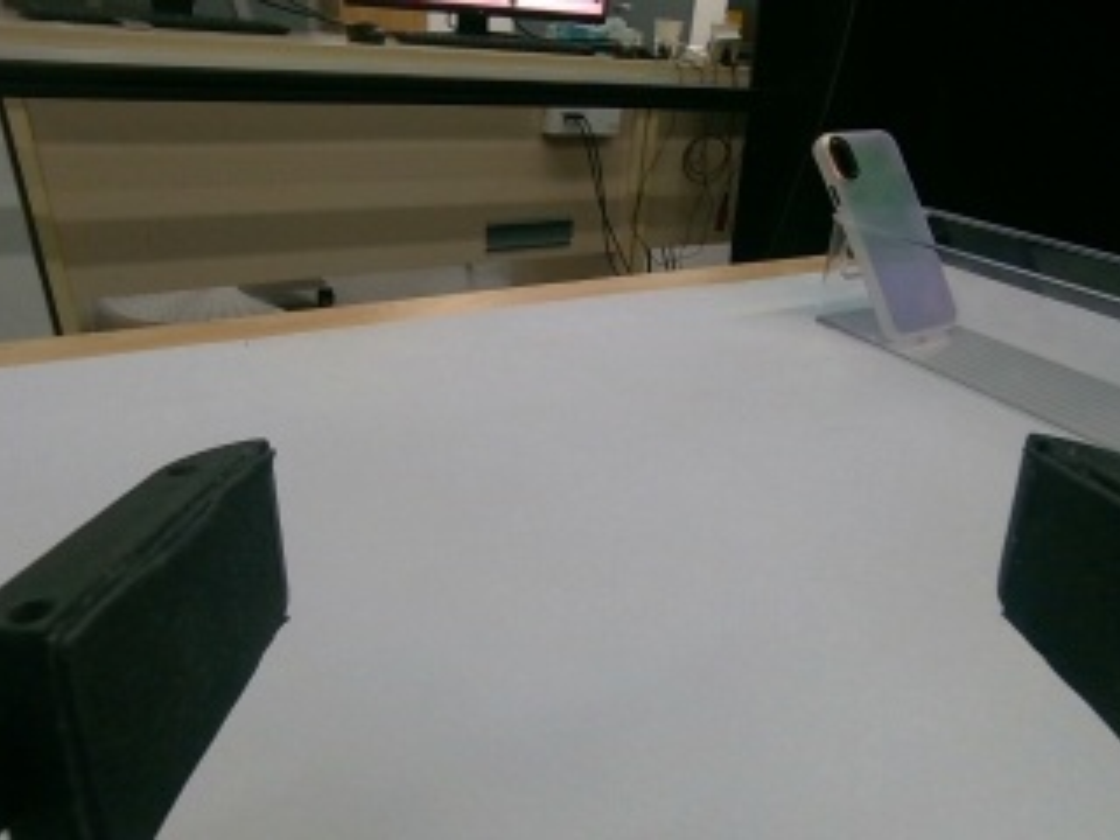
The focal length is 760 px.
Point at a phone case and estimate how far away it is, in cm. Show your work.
Position in the image: (883, 215)
Endpoints: (849, 135), (927, 334)
Apparent size = √((927 - 849)² + (334 - 135)²) = 214 px
Real size ≈ 14.6 cm
Distance = focal length · real size / apparent size = 760 · 14.6 / 214 = 51.9 cm
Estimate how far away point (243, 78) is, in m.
0.990
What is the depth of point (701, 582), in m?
0.264
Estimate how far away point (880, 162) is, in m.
0.518
